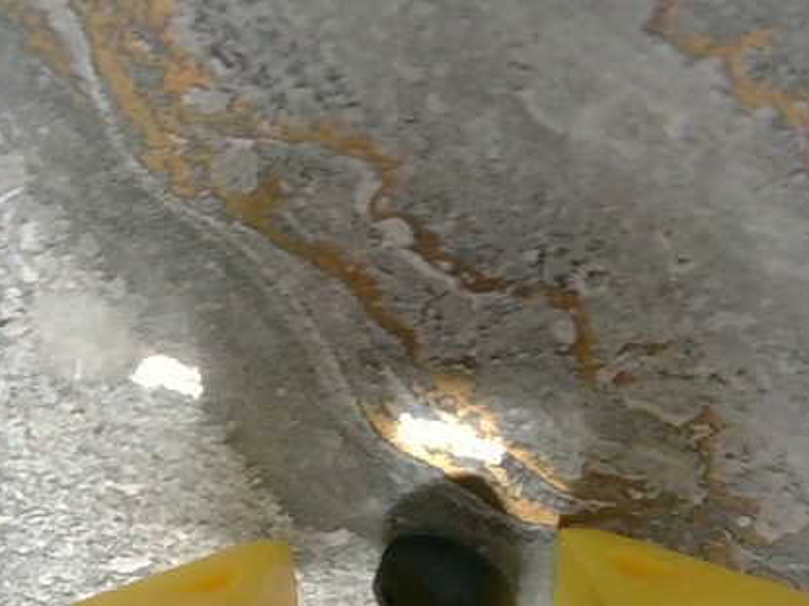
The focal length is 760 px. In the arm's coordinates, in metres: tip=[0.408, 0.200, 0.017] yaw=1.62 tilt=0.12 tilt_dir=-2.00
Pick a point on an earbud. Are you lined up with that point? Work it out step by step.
Earbud: pixel (447, 603)
Where the gripper would land: (424, 569)
Error right in the image ≈ 0.003 m
Error up in the image ≈ 0.002 m
Image right, in the arm's axes = (cos(yaw), sin(yaw)) = (cos(1.62), sin(1.62)) = (-0.049, 0.999)
Image up, in the arm's axes = (-sin(yaw), cos(yaw)) = (-0.999, -0.049)
Move = error right × image right + error up × image up = 0.003 × (-0.049, 0.999) + 0.002 × (-0.999, -0.049) = (-0.002, 0.003) m
Target = tip + move = (0.408, 0.200) + (-0.002, 0.003) = (0.406, 0.203) m
Distance to move = √((-0.002)² + 0.003²) = 0.004 m
Lined up (within 0.02 m)? 0.004 < 0.02, so yes
